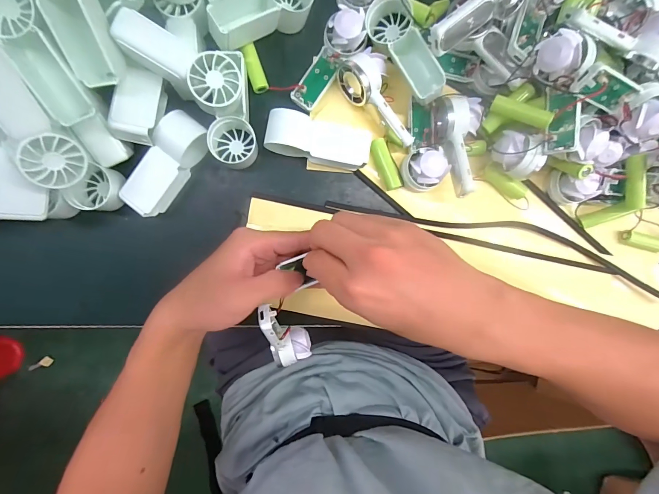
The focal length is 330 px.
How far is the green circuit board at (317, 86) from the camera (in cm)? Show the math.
Endpoints: (333, 59), (299, 107)
Actual size ~ 5.4 cm
Apparent size = sqrt((333 - 299)**2 + (107 - 59)**2) = 59 px
Distance = focal length * actual size / apparent size = 330 * 5.4 / 59 = 30.2 cm
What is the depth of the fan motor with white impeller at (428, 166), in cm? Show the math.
Endpoints: (400, 168), (450, 168)
Actual size ~ 4.7 cm
Apparent size = 450 - 400 = 50 px
Distance = focal length * actual size / apparent size = 330 * 4.7 / 50 = 31.0 cm
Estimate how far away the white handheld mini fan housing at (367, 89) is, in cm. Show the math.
Endpoints: (368, 54), (405, 147)
Actual size ~ 9.1 cm
Apparent size = sqrt((405 - 368)**2 + (147 - 54)**2) = 100 px
Distance = focal length * actual size / apparent size = 330 * 9.1 / 100 = 30.0 cm
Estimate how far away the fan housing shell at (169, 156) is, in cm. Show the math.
Endpoints: (194, 120), (132, 208)
Actual size ~ 9.7 cm
Apparent size = sqrt((194 - 132)**2 + (208 - 120)**2) = 108 px
Distance = focal length * actual size / apparent size = 330 * 9.7 / 108 = 29.6 cm
